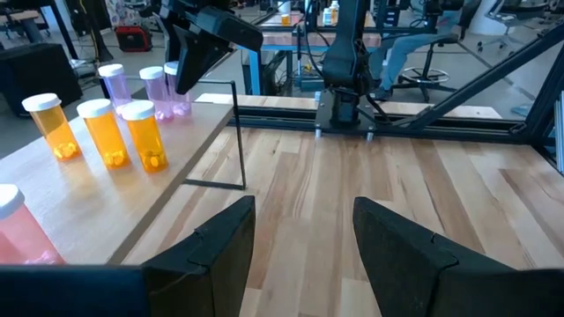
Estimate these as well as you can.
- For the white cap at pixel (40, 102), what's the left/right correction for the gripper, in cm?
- left: 23.4 cm
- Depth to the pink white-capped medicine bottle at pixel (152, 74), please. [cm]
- 32.4 cm
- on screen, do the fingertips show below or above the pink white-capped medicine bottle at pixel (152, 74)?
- below
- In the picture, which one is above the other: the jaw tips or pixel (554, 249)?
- the jaw tips
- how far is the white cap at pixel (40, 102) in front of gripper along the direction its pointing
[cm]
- 16.4 cm
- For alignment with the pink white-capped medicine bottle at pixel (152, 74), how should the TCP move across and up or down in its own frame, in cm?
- left: 16.2 cm, up: 3.8 cm
